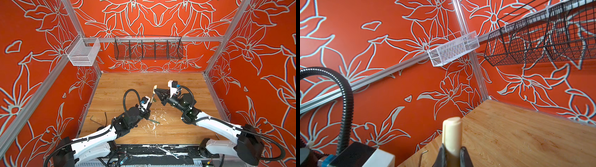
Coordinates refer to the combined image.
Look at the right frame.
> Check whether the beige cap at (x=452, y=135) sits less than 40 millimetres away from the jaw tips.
yes
